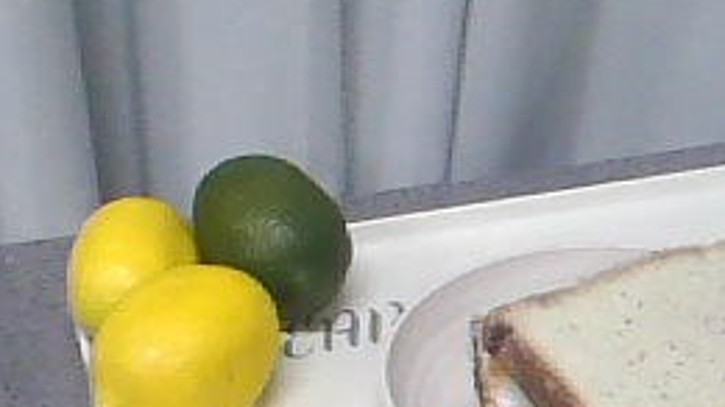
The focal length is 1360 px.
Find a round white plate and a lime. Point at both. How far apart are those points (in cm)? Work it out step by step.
Round white plate: at (430, 397), depth ≈ 55.7 cm
Lime: at (263, 216), depth ≈ 56.8 cm
Difference across the image ≈ 10.2 cm
Depth difference = 56.8 - 55.7 = 1.1 cm
Total distance = sqrt(difference across the image^2 + depth difference^2) = sqrt(10.2^2 + 1.1^2) = 10.3 cm
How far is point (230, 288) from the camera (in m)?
0.521
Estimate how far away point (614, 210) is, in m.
0.682
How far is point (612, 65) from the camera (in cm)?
78.5
